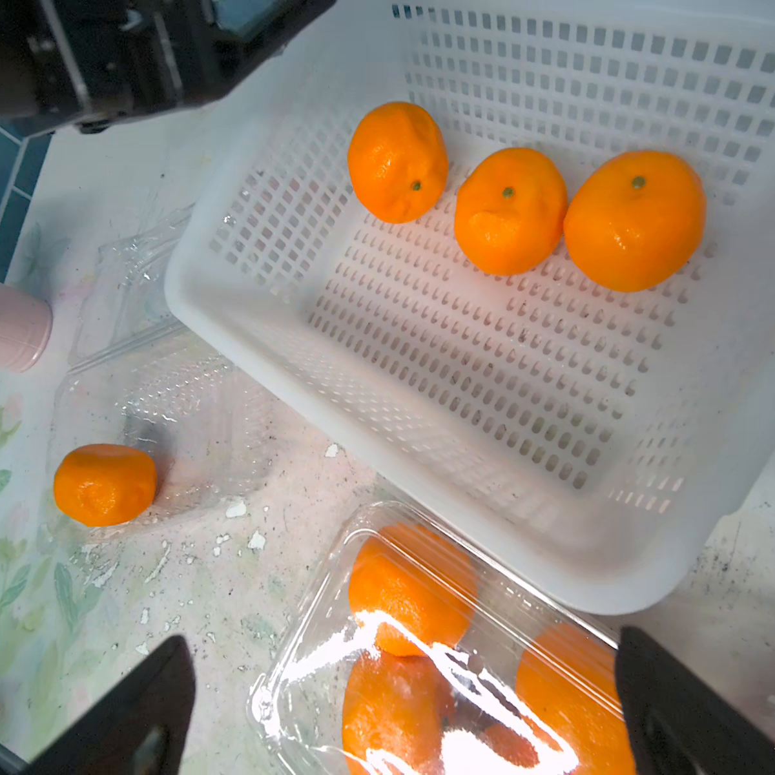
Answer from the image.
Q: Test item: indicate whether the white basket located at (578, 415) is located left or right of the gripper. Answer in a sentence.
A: Relative to the gripper, the white basket located at (578, 415) is on the right.
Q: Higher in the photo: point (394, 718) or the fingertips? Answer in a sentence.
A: The fingertips are higher in the photo.
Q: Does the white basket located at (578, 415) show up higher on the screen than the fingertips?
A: Yes.
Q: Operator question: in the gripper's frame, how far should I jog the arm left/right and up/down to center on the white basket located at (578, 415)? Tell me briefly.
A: Move the gripper 12.3 centimetres right and 5.2 centimetres down.
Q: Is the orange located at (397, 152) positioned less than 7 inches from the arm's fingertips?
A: No.
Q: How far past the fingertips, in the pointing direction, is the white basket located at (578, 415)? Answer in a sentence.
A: Only counting the approach direction, the white basket located at (578, 415) is forward of the fingertip plane by 19.5 centimetres.
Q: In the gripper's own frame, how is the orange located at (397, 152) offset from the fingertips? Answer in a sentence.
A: Move the gripper 0.2 centimetres right, 9.6 centimetres up and 28.4 centimetres forward.
